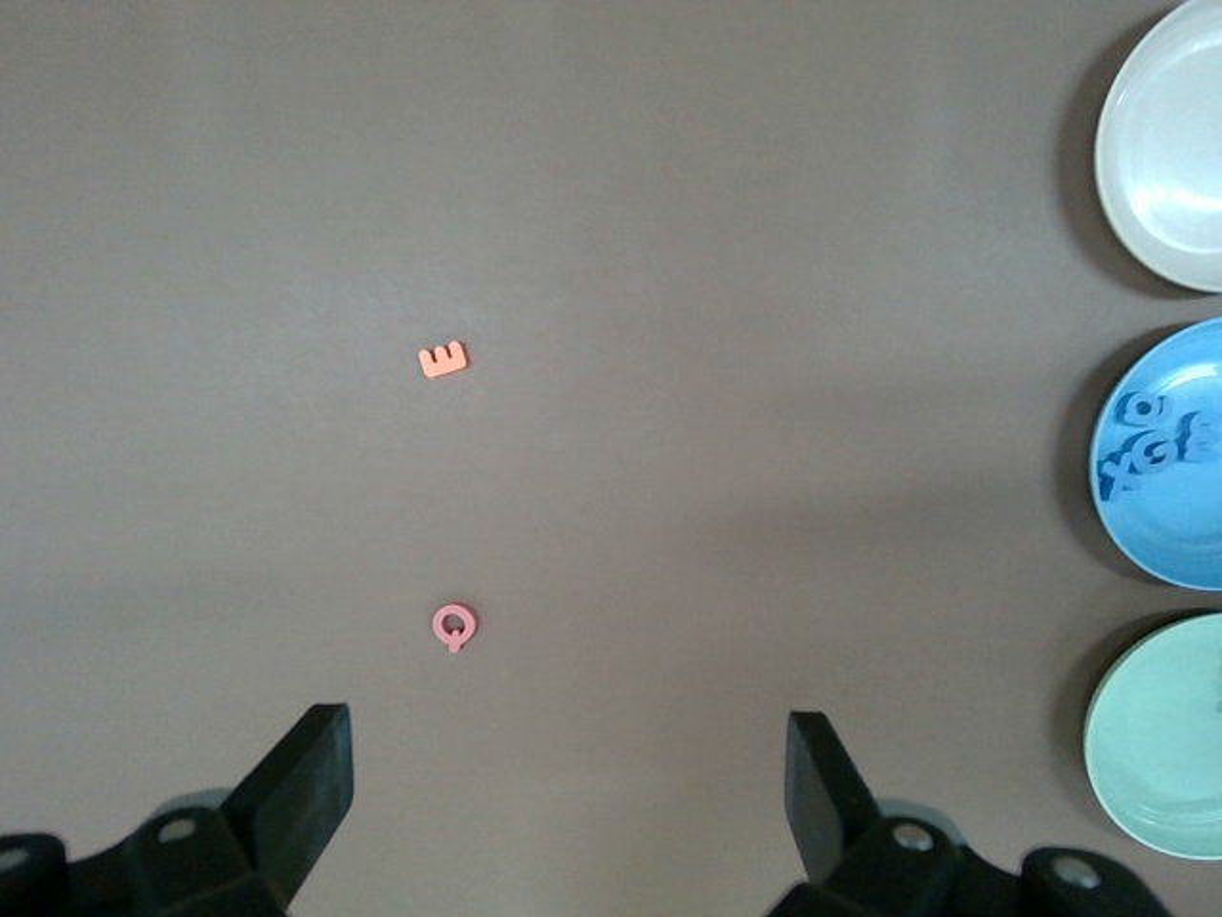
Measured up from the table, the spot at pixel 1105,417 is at 2.3 centimetres.
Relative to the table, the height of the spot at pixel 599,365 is 0.0 centimetres.
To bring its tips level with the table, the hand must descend 39.7 centimetres.
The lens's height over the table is 55.0 centimetres.
